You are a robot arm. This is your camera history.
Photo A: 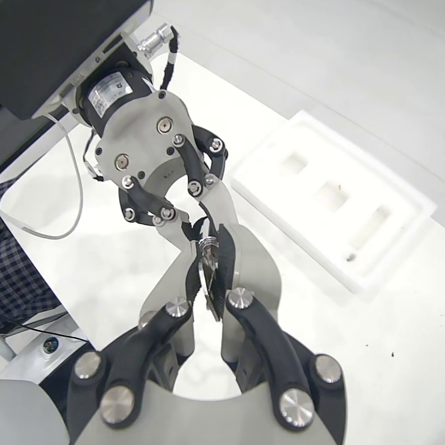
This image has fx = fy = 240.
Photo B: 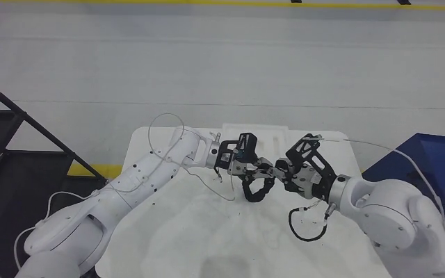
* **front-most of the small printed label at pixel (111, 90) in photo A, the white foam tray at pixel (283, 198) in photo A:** the small printed label
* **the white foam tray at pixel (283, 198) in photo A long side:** 31 cm
